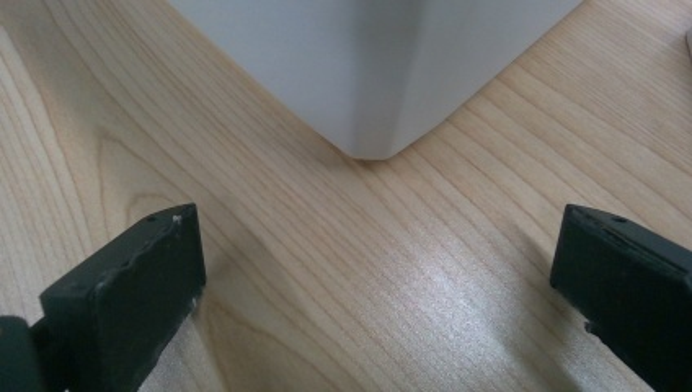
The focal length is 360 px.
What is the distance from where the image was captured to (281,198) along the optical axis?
0.358ft

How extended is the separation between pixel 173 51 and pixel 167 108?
0.03 metres

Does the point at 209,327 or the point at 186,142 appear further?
the point at 186,142

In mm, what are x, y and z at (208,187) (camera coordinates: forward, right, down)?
(111, -43, -3)

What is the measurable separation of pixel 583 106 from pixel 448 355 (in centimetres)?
9.8

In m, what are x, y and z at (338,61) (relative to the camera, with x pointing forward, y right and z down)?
(0.068, -0.001, -0.026)

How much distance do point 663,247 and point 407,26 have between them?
0.06 meters

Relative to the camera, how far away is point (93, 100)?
127mm

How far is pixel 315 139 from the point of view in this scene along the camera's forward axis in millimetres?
118

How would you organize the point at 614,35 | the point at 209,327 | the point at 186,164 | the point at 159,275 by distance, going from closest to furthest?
the point at 159,275, the point at 209,327, the point at 186,164, the point at 614,35

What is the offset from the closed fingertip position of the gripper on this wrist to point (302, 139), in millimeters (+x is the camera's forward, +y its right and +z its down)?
(6, -23, -25)

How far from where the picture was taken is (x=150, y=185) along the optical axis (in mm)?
112

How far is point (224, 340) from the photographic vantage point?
0.09 meters

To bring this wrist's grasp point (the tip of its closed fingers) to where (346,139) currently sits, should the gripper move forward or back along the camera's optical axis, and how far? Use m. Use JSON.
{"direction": "back", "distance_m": 0.025}

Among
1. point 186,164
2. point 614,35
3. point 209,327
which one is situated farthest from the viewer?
point 614,35

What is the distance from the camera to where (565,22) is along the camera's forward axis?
14.2 cm

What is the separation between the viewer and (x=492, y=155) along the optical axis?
0.12 m

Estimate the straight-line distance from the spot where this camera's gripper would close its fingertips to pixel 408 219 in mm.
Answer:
12

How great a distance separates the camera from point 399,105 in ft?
0.24

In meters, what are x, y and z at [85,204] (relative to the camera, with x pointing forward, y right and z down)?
(0.109, -0.080, 0.003)

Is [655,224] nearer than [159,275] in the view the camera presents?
No

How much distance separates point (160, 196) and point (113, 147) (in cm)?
2.7

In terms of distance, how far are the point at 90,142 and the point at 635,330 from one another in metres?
0.15

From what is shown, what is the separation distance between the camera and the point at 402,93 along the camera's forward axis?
0.236 ft

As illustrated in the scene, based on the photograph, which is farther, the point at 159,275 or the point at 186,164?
the point at 186,164

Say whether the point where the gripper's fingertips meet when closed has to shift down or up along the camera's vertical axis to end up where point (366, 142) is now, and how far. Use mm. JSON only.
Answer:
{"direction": "up", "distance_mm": 19}
